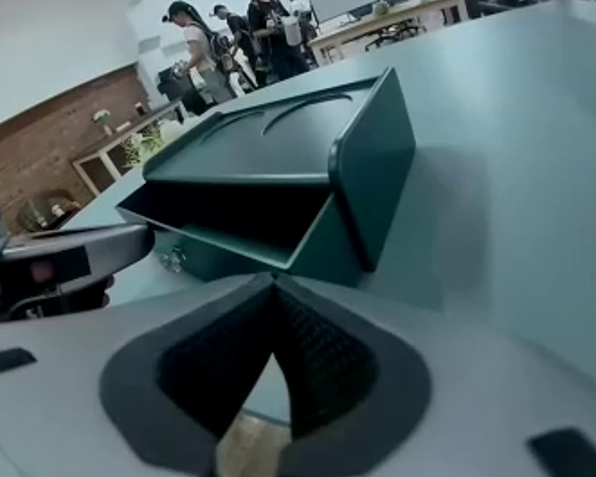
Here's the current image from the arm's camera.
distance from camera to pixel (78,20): 175.8 centimetres
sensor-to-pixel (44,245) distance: 13.0 centimetres
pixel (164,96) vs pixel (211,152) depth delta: 258.5 centimetres
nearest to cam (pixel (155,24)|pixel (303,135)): pixel (303,135)
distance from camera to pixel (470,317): 12.7 centimetres
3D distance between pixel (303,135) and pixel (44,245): 18.4 centimetres
